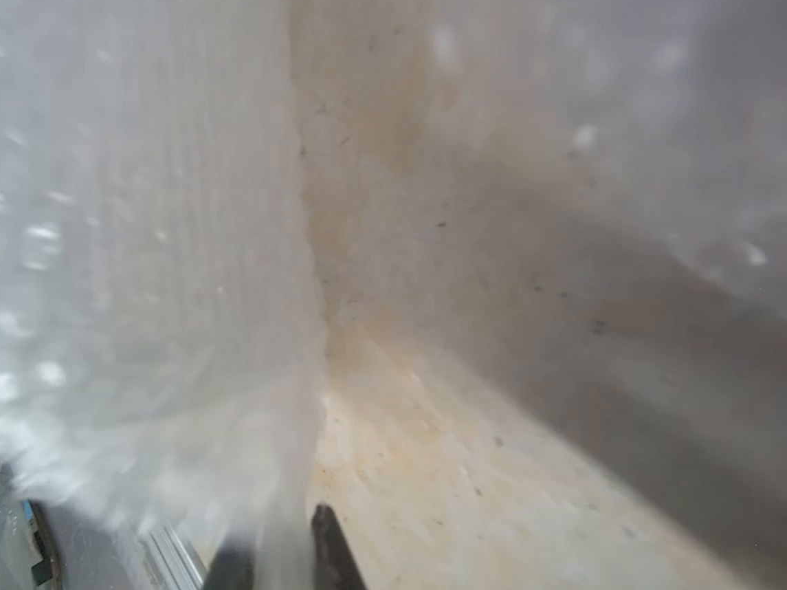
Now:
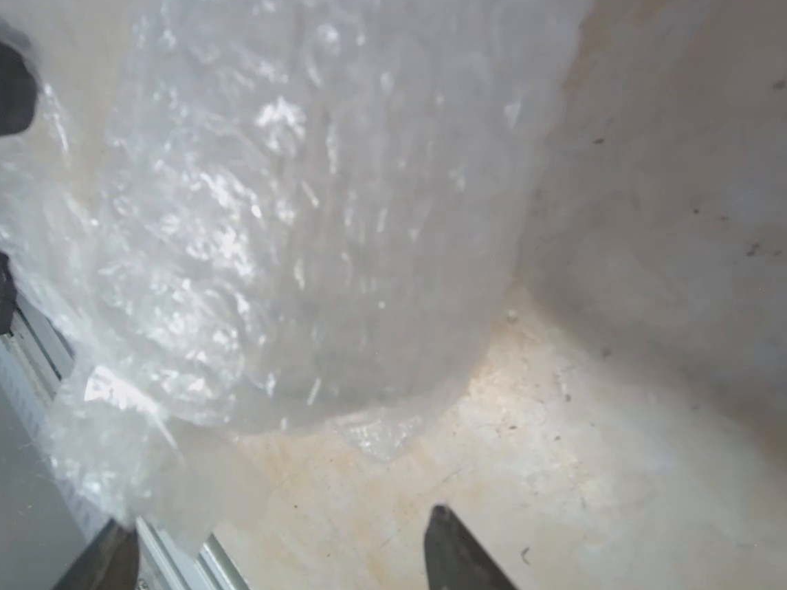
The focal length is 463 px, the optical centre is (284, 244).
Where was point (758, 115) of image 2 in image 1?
[562, 178]
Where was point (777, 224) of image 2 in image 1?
[611, 294]
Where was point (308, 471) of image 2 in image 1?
hidden
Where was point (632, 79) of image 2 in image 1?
[448, 154]
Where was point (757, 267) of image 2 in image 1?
[607, 343]
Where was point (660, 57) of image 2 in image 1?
[465, 130]
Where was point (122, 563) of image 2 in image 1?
on the gripper
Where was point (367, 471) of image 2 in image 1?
hidden
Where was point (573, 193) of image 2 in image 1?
[430, 272]
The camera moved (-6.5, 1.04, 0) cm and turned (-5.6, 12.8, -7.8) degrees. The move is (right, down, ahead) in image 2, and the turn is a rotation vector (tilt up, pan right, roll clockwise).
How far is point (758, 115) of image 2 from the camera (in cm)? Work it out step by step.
Match in image 1: (562, 178)
Lens distortion: small
Corrected for the turn = (562, 178) rotated by (5.6, -12.8, 7.8) degrees = (448, 169)
Parallax in x = 448 - 758 = -310 px
Pixels from centre = 448 - 284 = 164 px
Depth = (focal length * move right - pixels from centre * move ahead) / parallax = (463 * (-6.5) - 164 * 0) / (-310) = (-3009.5 - 0) / (-310) = -3009.5 / (-310) = 9.7 cm
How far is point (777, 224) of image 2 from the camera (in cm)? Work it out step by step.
Match in image 1: (611, 294)
Lens distortion: small
Corrected for the turn = (611, 294) rotated by (5.6, -12.8, 7.8) degrees = (468, 277)
Parallax in x = 468 - 777 = -309 px
Pixels from centre = 468 - 284 = 184 px
Depth = (focal length * move right - pixels from centre * move ahead) / parallax = (463 * (-6.5) - 184 * 0) / (-309) = (-3009.5 - 0) / (-309) = -3009.5 / (-309) = 9.7 cm
